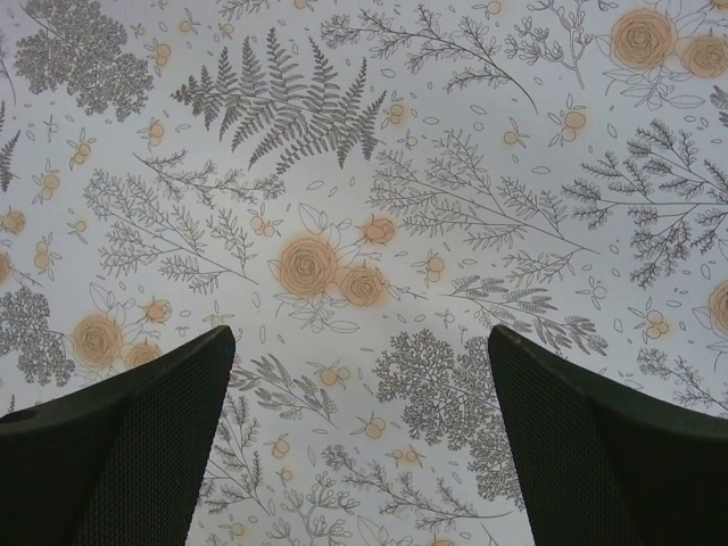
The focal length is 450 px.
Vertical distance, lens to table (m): 0.305
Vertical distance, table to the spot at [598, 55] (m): 0.000
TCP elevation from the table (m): 0.157
